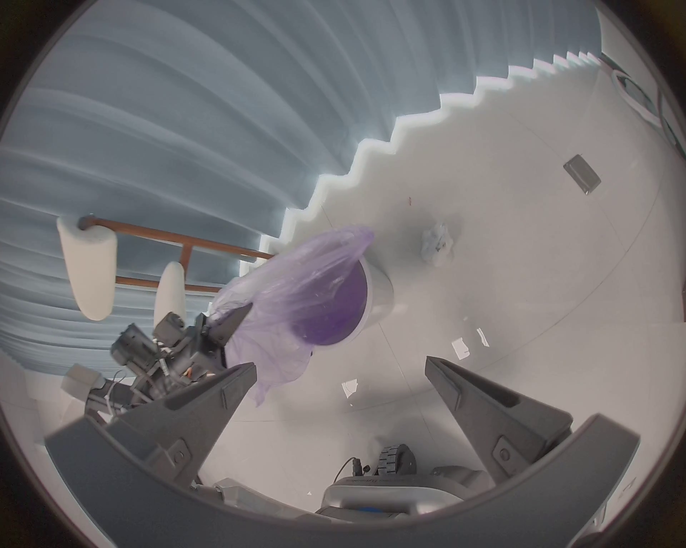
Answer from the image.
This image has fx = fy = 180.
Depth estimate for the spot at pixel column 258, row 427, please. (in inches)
25 in.
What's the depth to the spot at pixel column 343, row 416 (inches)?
19 in.
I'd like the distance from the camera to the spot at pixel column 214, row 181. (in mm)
476 mm.
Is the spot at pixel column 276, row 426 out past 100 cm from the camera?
No.
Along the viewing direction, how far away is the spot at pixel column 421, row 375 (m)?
0.43 m.
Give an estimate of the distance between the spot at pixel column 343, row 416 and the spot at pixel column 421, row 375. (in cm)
28 cm.
